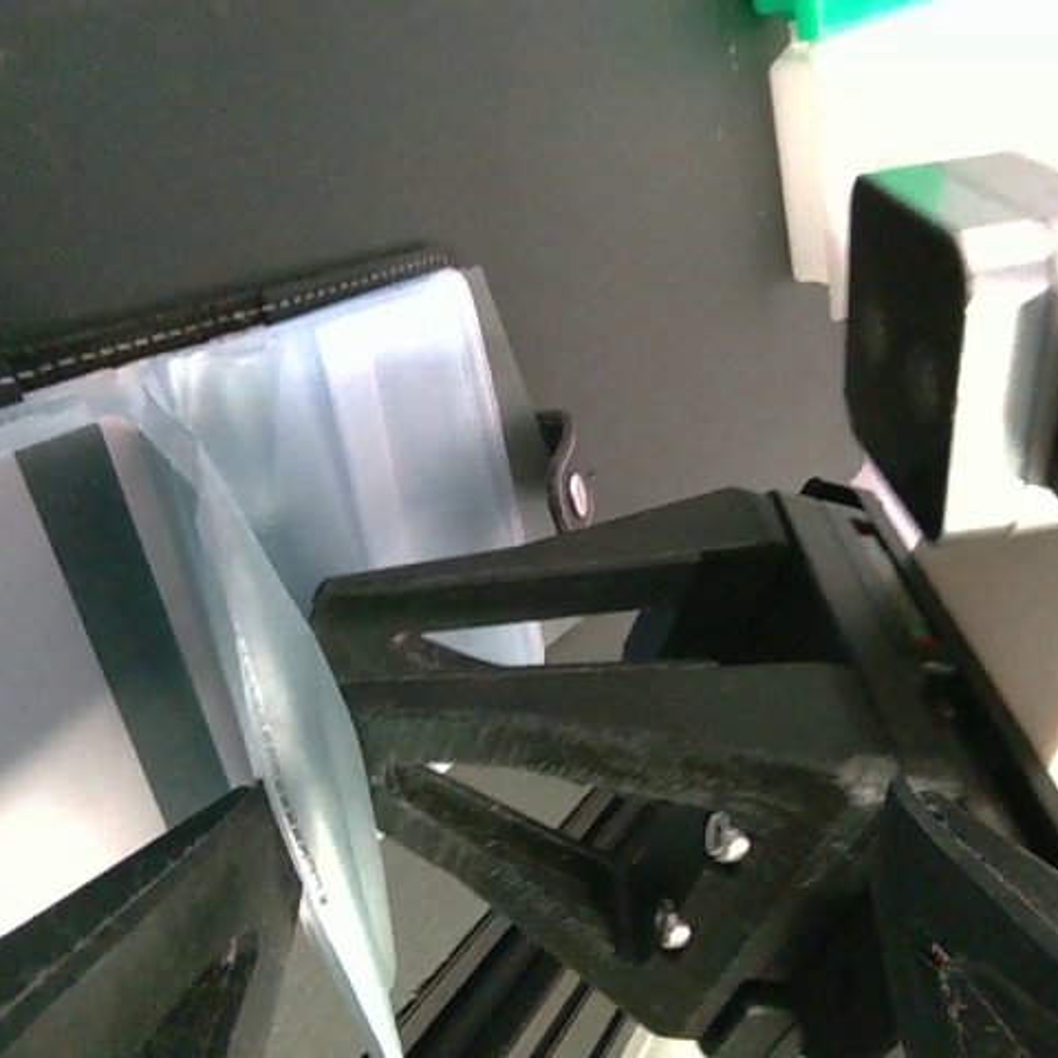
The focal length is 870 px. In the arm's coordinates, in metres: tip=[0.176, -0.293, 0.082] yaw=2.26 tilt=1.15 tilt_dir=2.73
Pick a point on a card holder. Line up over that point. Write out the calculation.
Card holder: at (122, 505)
Spot straight below the gripper: (344, 787)
Gap right in the image: about -0.007 m
Gap up in the image: about 0.037 m
Image right, in the arm's axes = (cos(yaw), sin(yaw)) = (cos(2.26), sin(2.26)) = (-0.636, 0.772)
Image up, in the arm's axes = (-sin(yaw), cos(yaw)) = (-0.772, -0.636)
Move = gap right * image right + gap up * image up = -0.007 * (-0.636, 0.772) + 0.037 * (-0.772, -0.636) = (-0.024, -0.029) m
Target = tip + move = (0.176, -0.293) + (-0.024, -0.029) = (0.152, -0.322) m
Distance to move = sqrt((-0.024)^2 + (-0.029)^2) = 0.038 m
Lined up before moving (within 0.02 m)? 0.038 >= 0.02, so no
